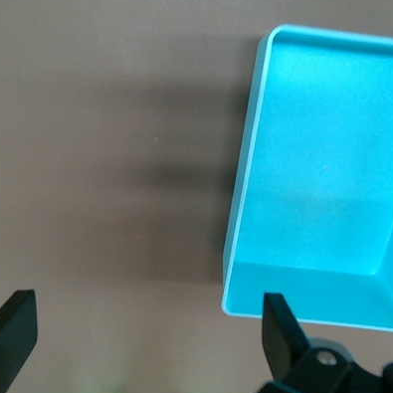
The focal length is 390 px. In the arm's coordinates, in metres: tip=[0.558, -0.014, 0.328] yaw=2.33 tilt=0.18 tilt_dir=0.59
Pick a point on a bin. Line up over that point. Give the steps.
Bin: pixel (345, 220)
Where the gripper would land: (175, 132)
Offset right in the picture: about 0.225 m
Offset up in the picture: about -0.121 m
Picture right, in the arm's axes = (cos(yaw), sin(yaw)) = (cos(2.33), sin(2.33)) = (-0.688, 0.725)
Picture up, in the arm's axes = (-sin(yaw), cos(yaw)) = (-0.725, -0.688)
Move = offset right * picture right + offset up * picture up = 0.225 * (-0.688, 0.725) + (-0.121) * (-0.725, -0.688) = (-0.067, 0.246) m
New position = tip + move = (0.558, -0.014) + (-0.067, 0.246) = (0.491, 0.232) m
Distance to move = sqrt((-0.067)^2 + 0.246^2) = 0.255 m
Lined up before the move (within 0.02 m)? 0.255 >= 0.02, so no
